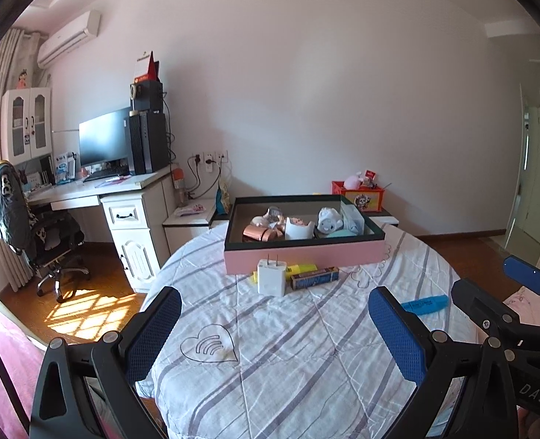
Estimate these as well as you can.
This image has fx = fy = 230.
Q: Please report the distance between the lens and the white charger near <271, 278>. Measure in inches.
A: Around 12.3 inches.
Q: camera to the striped quilted cloth near <278, 367> longer than camera to the desk near <105, 190>? Return a boolean.
A: False
Q: Is the blue highlighter near <425, 305> nearer to the camera than the yellow highlighter near <303, 268>, or the other way round?
A: The blue highlighter.
Q: Find the depth of point <237, 245>. Measure in inches.
A: Around 13.9 inches.
Q: Is the distance from the camera to point <394, 321> smaller than the distance from the camera to point <180, 167>? Return a boolean.
A: True
Q: Estimate, in the real 3D scene, the distance from the yellow highlighter near <303, 268> to the white charger near <271, 278>. Measure in inches.
A: Around 2.7 inches.
